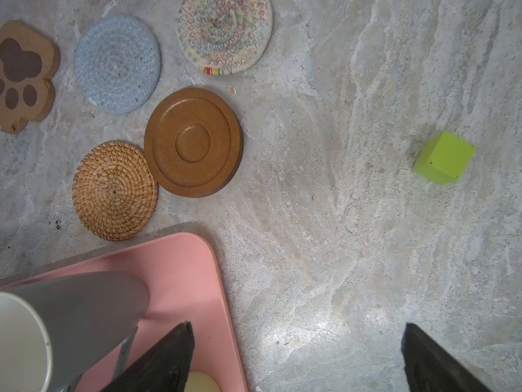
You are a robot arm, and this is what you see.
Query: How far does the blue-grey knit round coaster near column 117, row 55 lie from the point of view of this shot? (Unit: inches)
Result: 10.1 inches.
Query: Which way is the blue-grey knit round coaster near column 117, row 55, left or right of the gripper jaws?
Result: Left.
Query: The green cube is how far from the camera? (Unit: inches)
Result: 7.3 inches.
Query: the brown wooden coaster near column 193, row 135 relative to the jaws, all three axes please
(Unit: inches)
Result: Left by 4.4 inches, up by 1.8 inches, forward by 7.2 inches.
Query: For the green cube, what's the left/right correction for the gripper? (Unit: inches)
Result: Right by 4.9 inches.
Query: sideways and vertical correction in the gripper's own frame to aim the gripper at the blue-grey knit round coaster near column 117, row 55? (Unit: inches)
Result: Left by 8.2 inches, up by 4.8 inches.
